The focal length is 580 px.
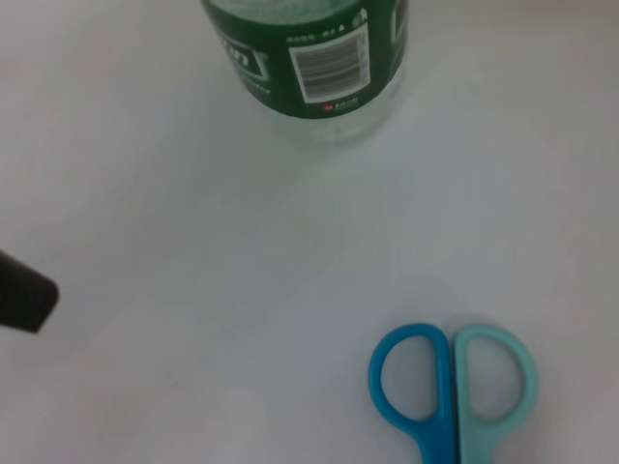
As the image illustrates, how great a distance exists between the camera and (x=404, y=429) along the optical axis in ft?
0.614

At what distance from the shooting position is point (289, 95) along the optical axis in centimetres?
17.4

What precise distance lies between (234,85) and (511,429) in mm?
156

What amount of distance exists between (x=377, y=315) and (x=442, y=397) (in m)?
0.033

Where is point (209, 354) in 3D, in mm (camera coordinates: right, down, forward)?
(-37, 42, 203)

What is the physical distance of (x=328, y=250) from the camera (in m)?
0.207

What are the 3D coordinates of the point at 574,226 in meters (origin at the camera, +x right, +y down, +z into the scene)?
(0.087, -0.002, 0.200)

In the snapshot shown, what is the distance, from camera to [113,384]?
0.671 feet

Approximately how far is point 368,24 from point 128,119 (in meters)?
0.117

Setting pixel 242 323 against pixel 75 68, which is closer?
pixel 242 323

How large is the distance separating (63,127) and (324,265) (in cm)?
11.7

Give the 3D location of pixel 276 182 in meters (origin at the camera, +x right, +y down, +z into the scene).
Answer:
(-0.015, -0.019, 0.216)

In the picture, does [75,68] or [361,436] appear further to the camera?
[75,68]

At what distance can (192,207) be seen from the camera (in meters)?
0.217

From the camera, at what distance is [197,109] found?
0.742ft

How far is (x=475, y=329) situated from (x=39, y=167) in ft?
0.565

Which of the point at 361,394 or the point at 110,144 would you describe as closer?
the point at 361,394

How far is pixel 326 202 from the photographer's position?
0.694 feet

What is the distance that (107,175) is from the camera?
22.4 centimetres

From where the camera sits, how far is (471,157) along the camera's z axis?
21.0 centimetres

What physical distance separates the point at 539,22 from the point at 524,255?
0.089 metres
